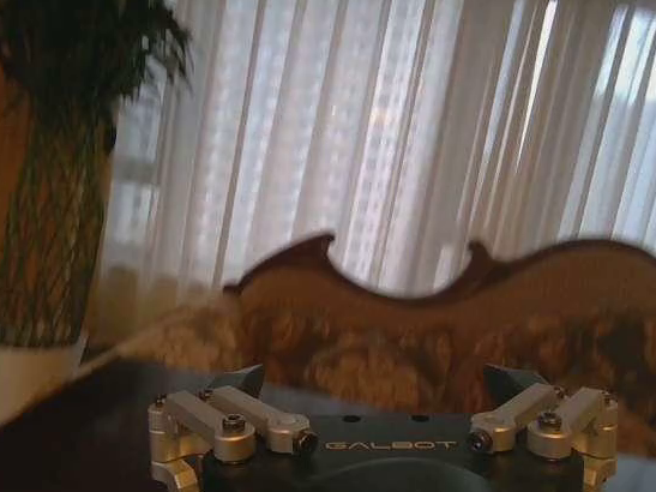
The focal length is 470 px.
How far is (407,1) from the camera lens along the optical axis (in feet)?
7.140

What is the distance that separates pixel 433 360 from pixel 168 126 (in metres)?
1.663

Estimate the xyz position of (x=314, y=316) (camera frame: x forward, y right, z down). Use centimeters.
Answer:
(151.8, -4.3, 22.7)

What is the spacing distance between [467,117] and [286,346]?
1.429 m

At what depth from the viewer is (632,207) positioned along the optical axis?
7.218ft

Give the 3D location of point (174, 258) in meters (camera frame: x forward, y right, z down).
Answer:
(2.359, -0.757, 0.063)

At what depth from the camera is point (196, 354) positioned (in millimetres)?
1184

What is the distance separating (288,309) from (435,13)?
61.40 inches

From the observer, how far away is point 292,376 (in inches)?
54.91

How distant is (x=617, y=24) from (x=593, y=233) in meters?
0.968

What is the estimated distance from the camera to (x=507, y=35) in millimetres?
2168

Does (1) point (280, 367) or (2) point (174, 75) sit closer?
(1) point (280, 367)

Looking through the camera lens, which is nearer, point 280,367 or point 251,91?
point 280,367

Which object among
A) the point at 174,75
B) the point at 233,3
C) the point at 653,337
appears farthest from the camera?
the point at 233,3

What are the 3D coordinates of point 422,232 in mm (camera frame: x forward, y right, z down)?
(2269, 458, -66)

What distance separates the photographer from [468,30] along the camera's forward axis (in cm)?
217.4

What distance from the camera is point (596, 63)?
7.097 ft

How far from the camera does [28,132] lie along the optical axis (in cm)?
157.2

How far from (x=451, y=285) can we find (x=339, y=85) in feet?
3.615

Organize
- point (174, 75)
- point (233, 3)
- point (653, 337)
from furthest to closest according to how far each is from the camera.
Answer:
1. point (233, 3)
2. point (174, 75)
3. point (653, 337)

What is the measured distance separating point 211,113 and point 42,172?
89.7 centimetres

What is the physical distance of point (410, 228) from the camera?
2271 millimetres

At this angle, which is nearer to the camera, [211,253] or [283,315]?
[283,315]
